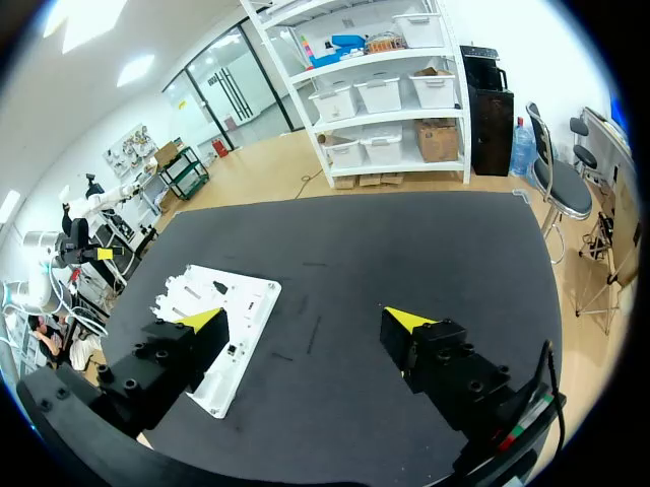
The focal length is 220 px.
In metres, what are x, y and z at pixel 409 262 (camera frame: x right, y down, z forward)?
(0.144, 0.037, 0.297)

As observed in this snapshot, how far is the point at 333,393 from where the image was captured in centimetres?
21.0

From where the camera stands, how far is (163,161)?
2.625 m

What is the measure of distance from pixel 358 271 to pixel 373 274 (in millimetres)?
25

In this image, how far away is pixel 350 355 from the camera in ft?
0.782

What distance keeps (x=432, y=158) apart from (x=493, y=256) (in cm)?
131.7

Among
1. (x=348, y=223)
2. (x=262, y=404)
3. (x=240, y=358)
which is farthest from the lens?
(x=348, y=223)

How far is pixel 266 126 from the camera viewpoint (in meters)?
3.270

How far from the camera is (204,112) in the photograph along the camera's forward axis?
10.478ft

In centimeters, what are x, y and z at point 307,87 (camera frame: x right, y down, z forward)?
(-7.8, -194.8, 230.6)

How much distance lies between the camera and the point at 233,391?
0.784 feet

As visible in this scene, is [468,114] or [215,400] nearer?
[215,400]

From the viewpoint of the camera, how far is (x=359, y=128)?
58.06 inches

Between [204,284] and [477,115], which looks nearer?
[204,284]

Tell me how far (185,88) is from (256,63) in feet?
5.425

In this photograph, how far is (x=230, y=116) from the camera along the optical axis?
3.220 m

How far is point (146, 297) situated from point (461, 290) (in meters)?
0.764
